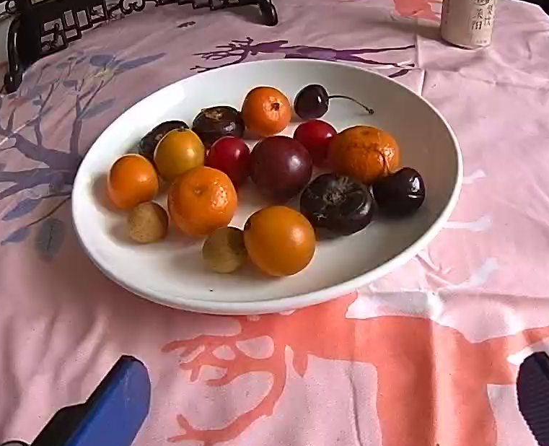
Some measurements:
depth check: the surface at 276,409 beyond the surface at 530,185? -> no
How far is the surface at 283,373 from where the picture was taken? -> about 206mm
Tell me the distance between the camera and the surface at 132,42. -> about 550mm
I'm wondering how far the surface at 276,409 is from the surface at 137,302. -> about 103mm
How far back from the lens is the surface at 192,232? -> about 249mm
